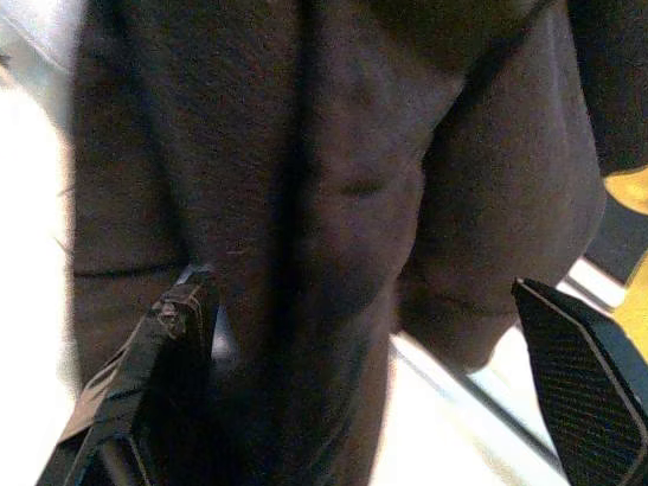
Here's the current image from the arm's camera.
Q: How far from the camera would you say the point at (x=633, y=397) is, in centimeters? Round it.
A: 7 cm
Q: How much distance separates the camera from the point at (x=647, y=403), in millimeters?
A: 67 mm
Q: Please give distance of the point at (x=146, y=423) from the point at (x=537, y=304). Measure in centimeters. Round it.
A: 8 cm
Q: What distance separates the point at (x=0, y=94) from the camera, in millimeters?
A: 909 mm
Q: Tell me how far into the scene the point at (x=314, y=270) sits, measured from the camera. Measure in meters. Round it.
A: 0.09 m
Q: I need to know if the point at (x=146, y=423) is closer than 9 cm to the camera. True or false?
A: true
